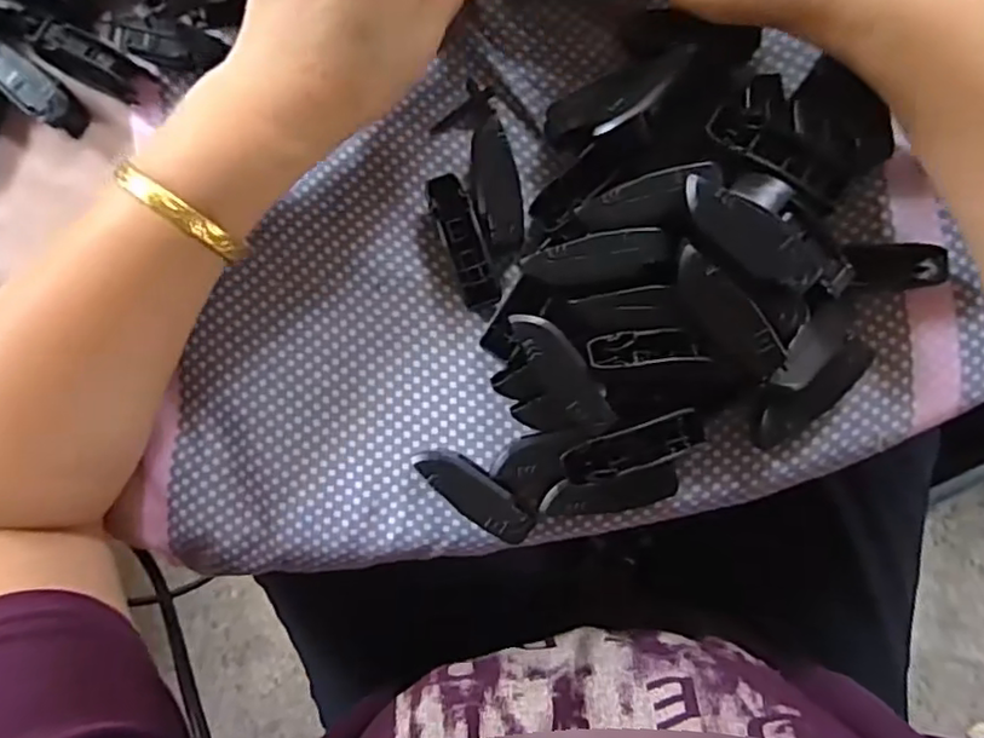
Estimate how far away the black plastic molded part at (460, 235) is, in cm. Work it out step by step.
Edges: (439, 176), (490, 309)
True size ~ 5.9 cm
Size in pixels = sqrt((490 - 439)**2 + (309 - 176)**2) = 142 px
Focal length ~ 700 px
Depth = focal length * true size / size in pixels = 700 * 5.9 / 142 = 29.1 cm
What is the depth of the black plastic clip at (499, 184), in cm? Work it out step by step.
Edges: (478, 126), (517, 255)
True size ~ 5.6 cm
Size in pixels = sqrt((517 - 478)**2 + (255 - 126)**2) = 135 px
Depth = focal length * true size / size in pixels = 700 * 5.6 / 135 = 29.0 cm
